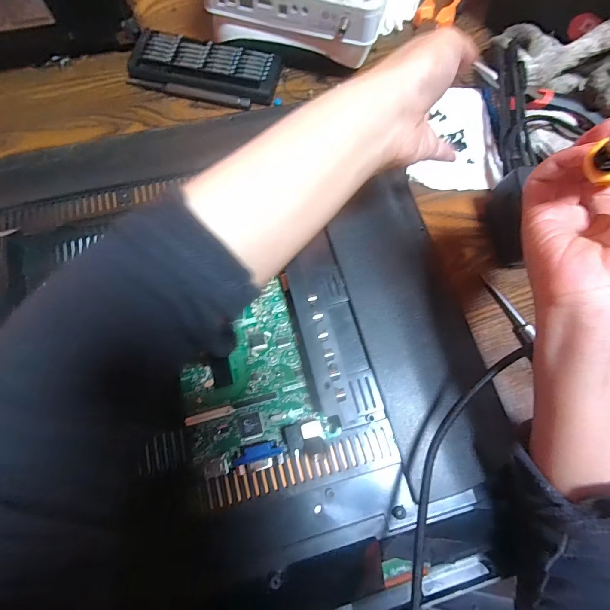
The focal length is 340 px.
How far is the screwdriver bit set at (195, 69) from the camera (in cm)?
36.6
